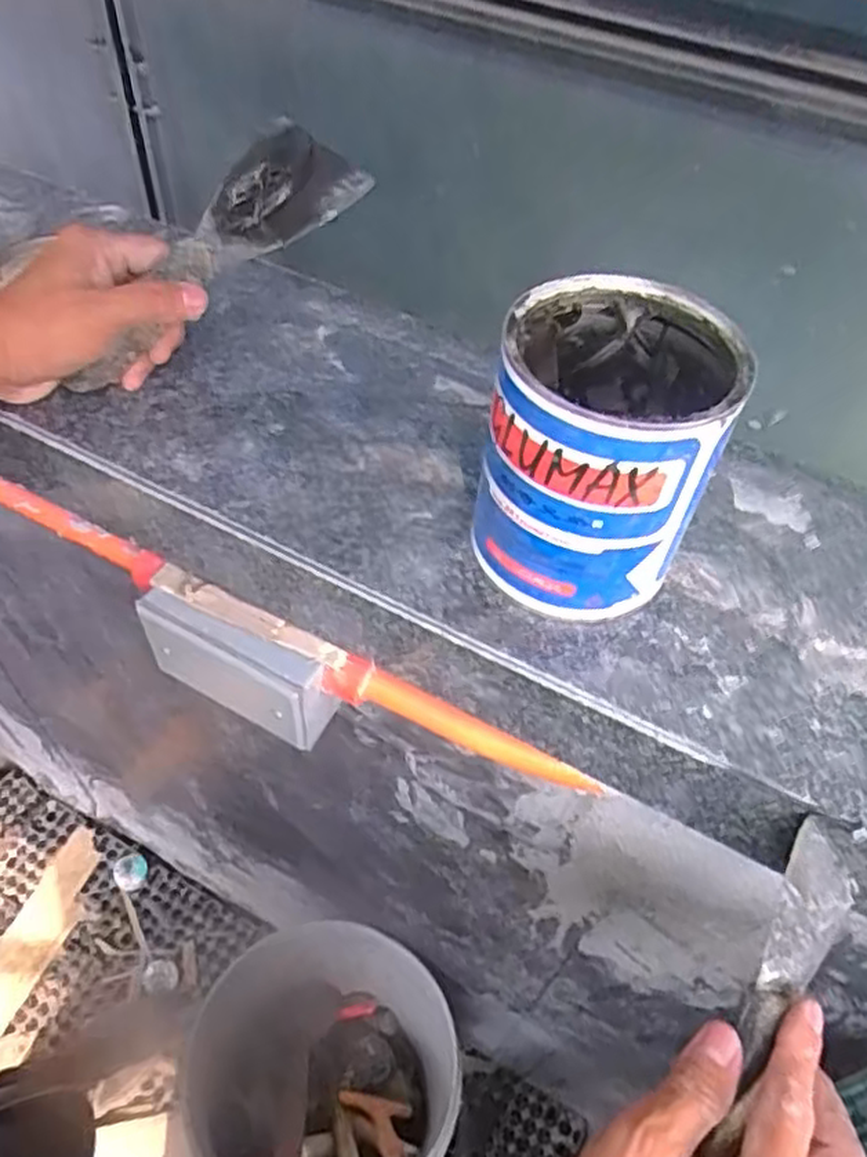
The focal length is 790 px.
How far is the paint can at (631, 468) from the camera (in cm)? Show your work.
Opposite edges: (611, 275), (611, 619)
Actual span: about 15.8 cm
Span in the image = 619 - 275 = 344 px
Distance = focal length * actual span / span in the image = 790 * 15.8 / 344 = 36.3 cm
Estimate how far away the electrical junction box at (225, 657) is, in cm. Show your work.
Opposite edges: (138, 598), (338, 710)
Actual span: about 13.7 cm
Span in the image = sqrt((338 - 138)^2 + (710 - 598)^2) = 229 px
Distance = focal length * actual span / span in the image = 790 * 13.7 / 229 = 47.3 cm
